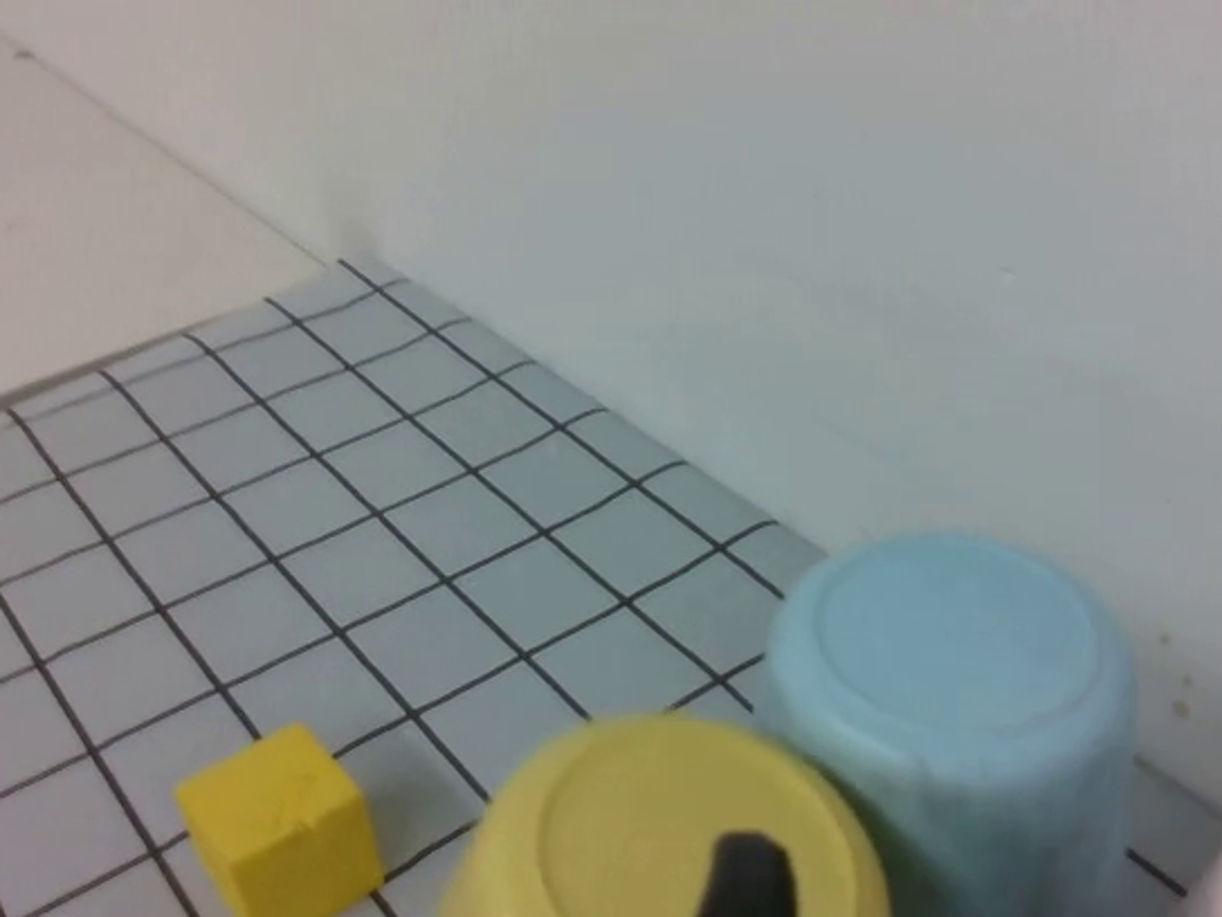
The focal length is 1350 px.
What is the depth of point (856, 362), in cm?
38.3
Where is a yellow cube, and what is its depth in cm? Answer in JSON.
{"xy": [279, 825], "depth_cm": 33.1}
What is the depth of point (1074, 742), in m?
0.227
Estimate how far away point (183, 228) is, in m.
0.690
